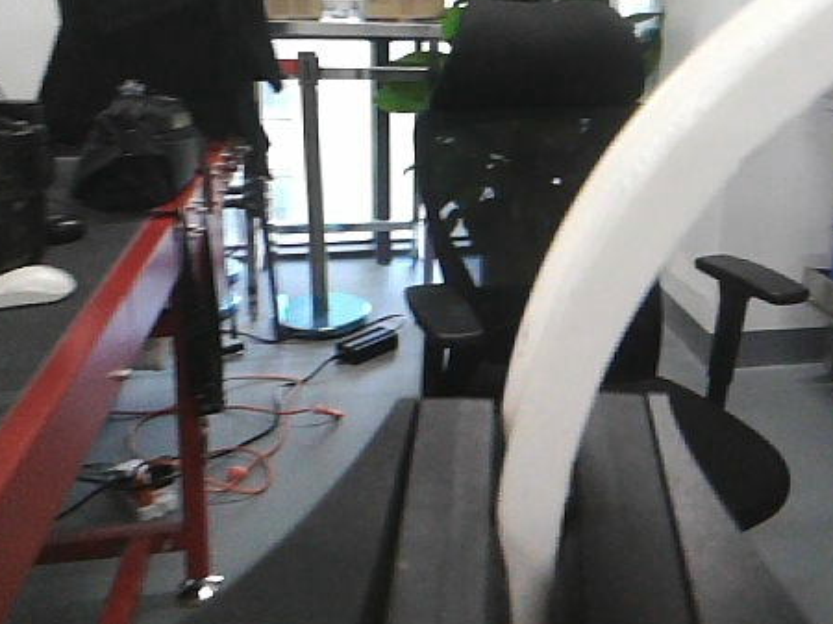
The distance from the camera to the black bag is 135.9 centimetres.
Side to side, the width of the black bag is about 18.0 centimetres.
